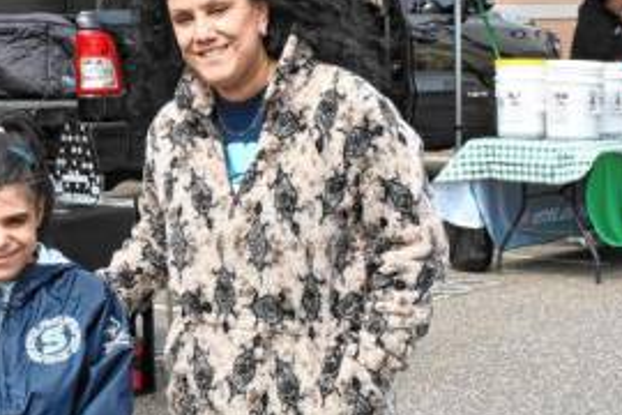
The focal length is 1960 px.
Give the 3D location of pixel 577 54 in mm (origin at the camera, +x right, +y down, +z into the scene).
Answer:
(1865, -1077, 13940)

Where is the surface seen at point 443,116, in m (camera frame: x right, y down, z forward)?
(1.11, -0.76, 16.57)

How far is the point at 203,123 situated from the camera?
3.78 metres

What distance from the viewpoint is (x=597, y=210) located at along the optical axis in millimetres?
12031

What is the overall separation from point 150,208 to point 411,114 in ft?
40.5

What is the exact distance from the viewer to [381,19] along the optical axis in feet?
52.3

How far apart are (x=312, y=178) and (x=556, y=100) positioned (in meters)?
8.49

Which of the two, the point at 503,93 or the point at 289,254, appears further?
the point at 503,93

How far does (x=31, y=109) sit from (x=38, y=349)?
28.6 feet

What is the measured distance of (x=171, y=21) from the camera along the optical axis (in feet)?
12.6

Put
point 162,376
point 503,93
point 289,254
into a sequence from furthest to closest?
1. point 503,93
2. point 162,376
3. point 289,254

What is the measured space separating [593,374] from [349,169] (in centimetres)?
567

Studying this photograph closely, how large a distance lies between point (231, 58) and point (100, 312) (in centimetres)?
59

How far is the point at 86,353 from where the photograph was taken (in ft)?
12.6

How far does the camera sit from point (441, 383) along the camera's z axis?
8.92 m

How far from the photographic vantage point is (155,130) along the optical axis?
387 cm

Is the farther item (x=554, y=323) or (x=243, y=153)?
(x=554, y=323)

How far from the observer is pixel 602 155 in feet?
39.0

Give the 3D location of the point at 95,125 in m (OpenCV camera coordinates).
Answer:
(-1.44, -0.55, 13.04)

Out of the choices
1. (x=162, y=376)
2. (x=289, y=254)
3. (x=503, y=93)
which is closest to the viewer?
(x=289, y=254)

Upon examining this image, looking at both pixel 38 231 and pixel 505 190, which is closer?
pixel 38 231

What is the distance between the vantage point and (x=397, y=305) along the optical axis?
365cm

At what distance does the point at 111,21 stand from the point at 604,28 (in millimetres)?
3475
